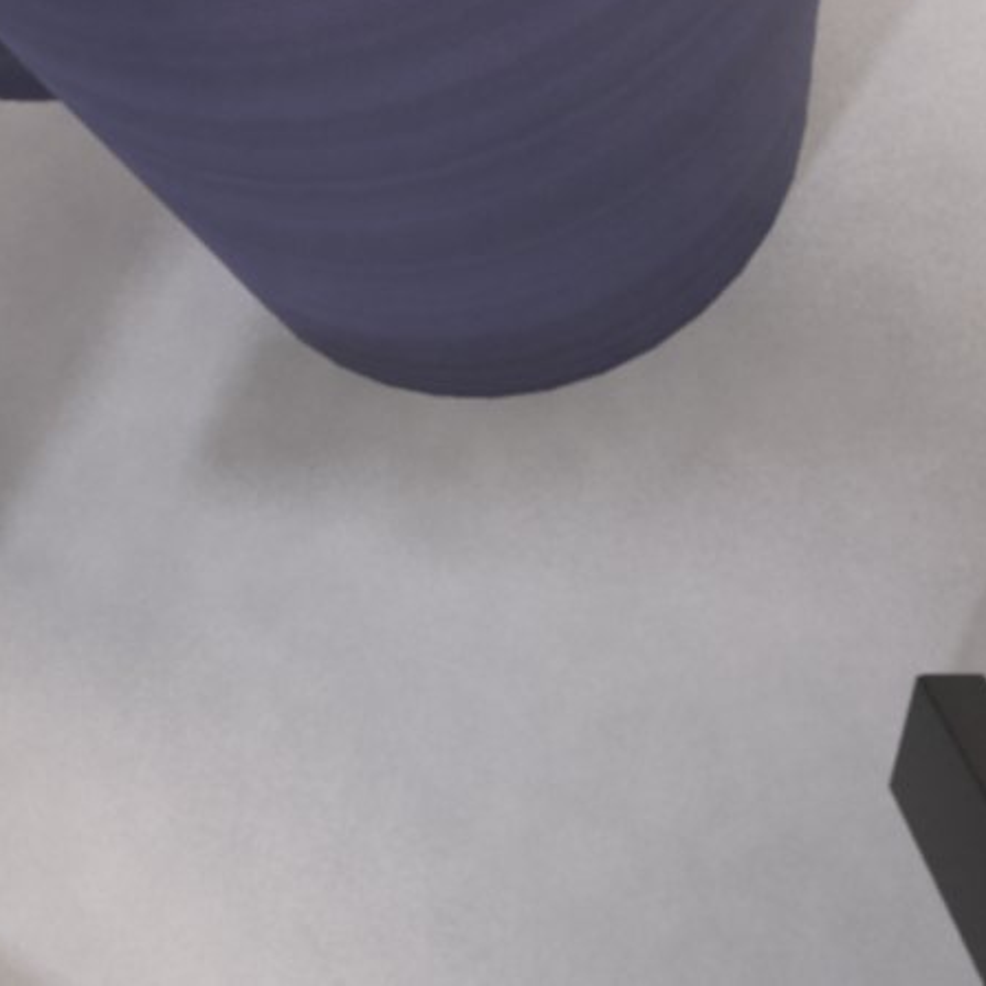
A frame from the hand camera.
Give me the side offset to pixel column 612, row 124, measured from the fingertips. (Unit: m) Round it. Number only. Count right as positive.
+0.02
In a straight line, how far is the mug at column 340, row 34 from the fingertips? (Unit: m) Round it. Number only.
0.06
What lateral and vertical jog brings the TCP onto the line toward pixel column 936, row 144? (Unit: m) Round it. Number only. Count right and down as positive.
+0.06, -0.04
